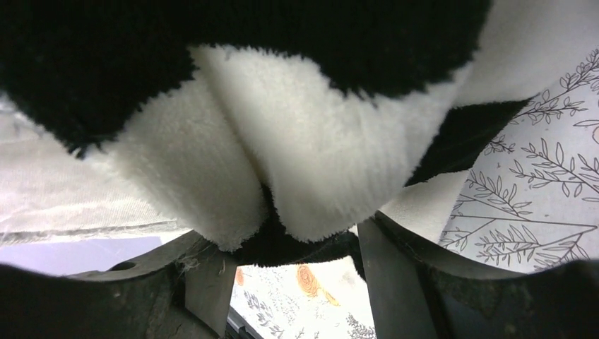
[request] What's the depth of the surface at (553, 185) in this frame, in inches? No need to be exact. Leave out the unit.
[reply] 6
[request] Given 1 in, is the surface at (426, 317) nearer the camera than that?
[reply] no
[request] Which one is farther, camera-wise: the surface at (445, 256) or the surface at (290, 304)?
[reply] surface at (290, 304)
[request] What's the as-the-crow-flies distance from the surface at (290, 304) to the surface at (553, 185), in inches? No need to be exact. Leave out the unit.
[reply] 11
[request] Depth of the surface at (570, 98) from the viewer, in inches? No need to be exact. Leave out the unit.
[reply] 5
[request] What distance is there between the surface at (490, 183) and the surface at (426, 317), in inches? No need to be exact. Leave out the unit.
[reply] 5
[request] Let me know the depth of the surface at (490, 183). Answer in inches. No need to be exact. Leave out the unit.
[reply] 7
